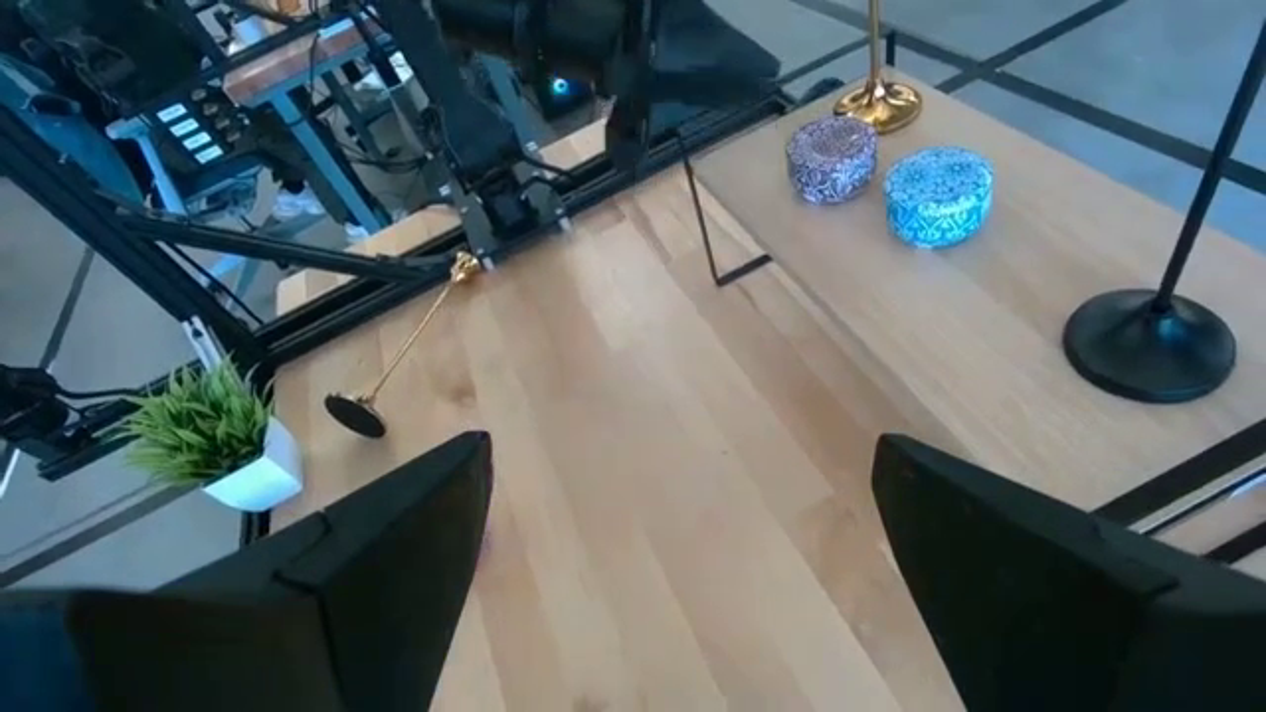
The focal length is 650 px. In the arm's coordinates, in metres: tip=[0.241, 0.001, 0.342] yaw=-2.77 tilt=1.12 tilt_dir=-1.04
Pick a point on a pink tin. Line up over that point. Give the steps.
Pink tin: at (831, 161)
Going straight down, the gripper lands: below the image
Offset right in the image: about 0.075 m
Offset up in the image: about 0.328 m
Image right, in the arm's axes = (cos(yaw), sin(yaw)) = (cos(-2.77), sin(-2.77)) = (-0.932, -0.363)
Image up, in the arm's axes = (-sin(yaw), cos(yaw)) = (0.363, -0.932)
Move = offset right * image right + offset up * image up = 0.075 * (-0.932, -0.363) + 0.328 * (0.363, -0.932) = (0.049, -0.333) m
Goal = tip + move = (0.241, 0.001) + (0.049, -0.333) = (0.290, -0.332) m
Distance to move = sqrt(0.049^2 + (-0.333)^2) = 0.337 m
Lined up before the move (within 0.02 m)? 0.337 >= 0.02, so no
